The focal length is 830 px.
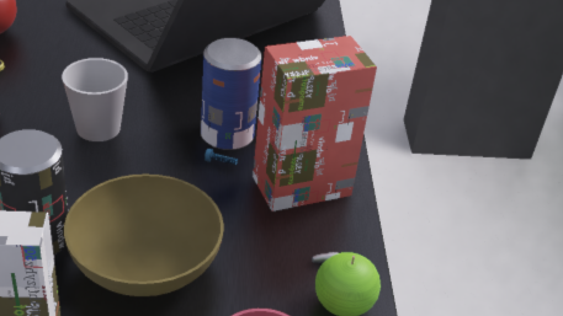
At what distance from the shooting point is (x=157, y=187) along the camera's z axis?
885 mm

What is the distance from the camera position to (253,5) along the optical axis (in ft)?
3.699

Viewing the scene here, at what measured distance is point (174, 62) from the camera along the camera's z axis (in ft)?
3.733

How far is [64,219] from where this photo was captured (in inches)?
32.86

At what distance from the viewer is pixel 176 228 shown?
0.881 metres

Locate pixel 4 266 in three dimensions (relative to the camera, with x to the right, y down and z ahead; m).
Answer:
(-0.216, 0.084, 0.644)

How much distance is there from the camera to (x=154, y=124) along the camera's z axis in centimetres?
103.4

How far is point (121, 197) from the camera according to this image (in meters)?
0.879

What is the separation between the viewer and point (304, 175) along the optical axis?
913 millimetres

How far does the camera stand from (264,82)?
882 mm
